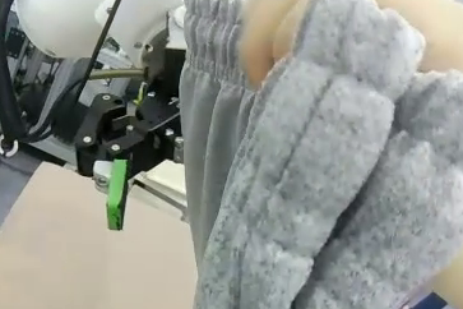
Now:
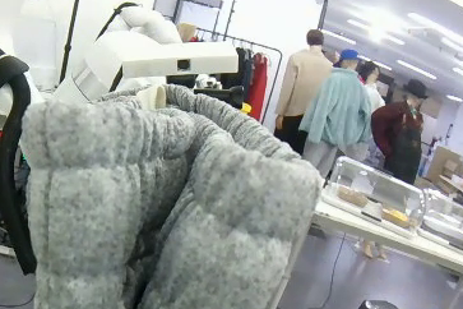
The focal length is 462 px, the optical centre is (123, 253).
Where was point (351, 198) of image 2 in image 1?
hidden
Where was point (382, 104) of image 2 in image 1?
hidden
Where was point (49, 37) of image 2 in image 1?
out of view
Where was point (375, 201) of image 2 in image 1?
hidden
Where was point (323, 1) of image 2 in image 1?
out of view
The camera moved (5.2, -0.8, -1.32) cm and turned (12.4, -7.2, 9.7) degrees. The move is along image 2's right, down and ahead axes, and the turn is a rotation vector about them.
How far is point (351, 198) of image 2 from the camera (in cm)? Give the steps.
In image 1: hidden, so can't triangulate
Estimated depth: about 174.2 cm
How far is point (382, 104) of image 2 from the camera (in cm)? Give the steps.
In image 1: hidden, so can't triangulate
Estimated depth: about 344.7 cm
